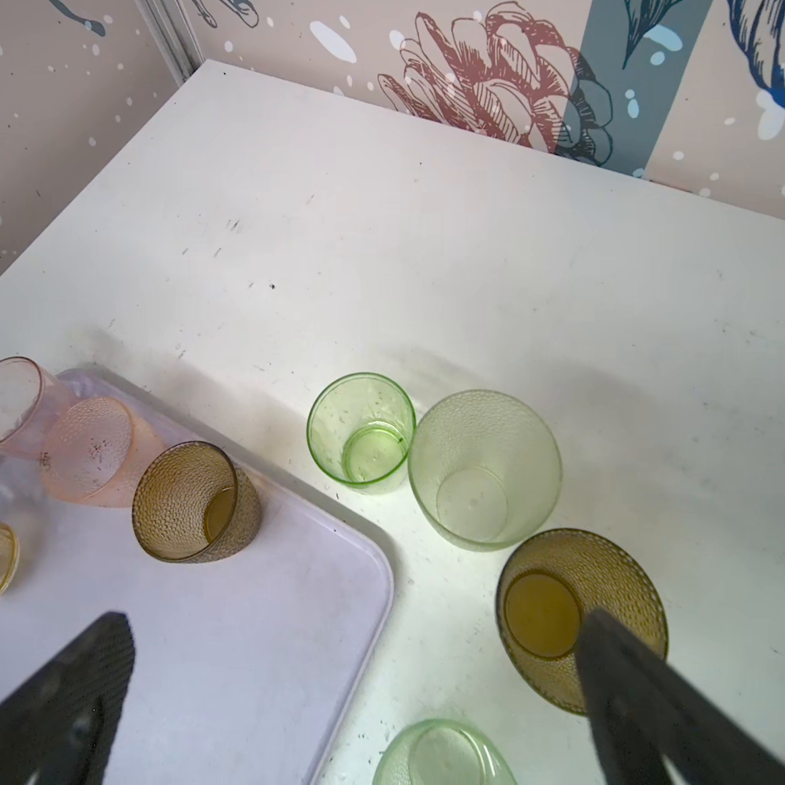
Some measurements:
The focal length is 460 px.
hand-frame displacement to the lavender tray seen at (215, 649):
left 10.0cm, down 22.9cm, forward 15.0cm
